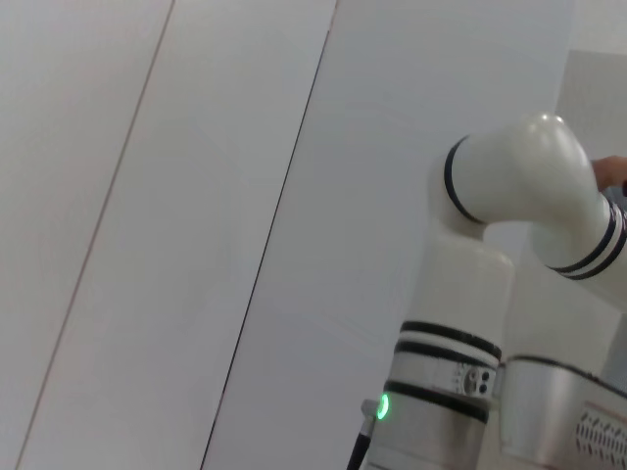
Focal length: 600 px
Question: Work out whether the point at column 554, row 47 or the point at column 30, row 280 is the more distant one.
Answer: point at column 554, row 47

Question: Work out whether the point at column 589, row 32 or the point at column 219, row 168 is the more distant one.
Answer: point at column 589, row 32

Question: For the log: distance between the point at column 30, row 280 and the point at column 219, row 168, in m? Digits only.
Answer: 0.307

Question: Judge whether the point at column 423, row 21 lies more than 0.46 metres away from the camera.
Answer: Yes.

Question: how far apart the point at column 589, row 32 and the point at column 554, row 47
Answer in m. Digits only.
Answer: 1.113

Question: Determine whether the point at column 343, row 335 is positioned at a distance of less than 1.5 metres from the camera.
Answer: Yes.

Question: Camera-to-point at column 400, row 281 range, in m? Digits only.
Answer: 0.892

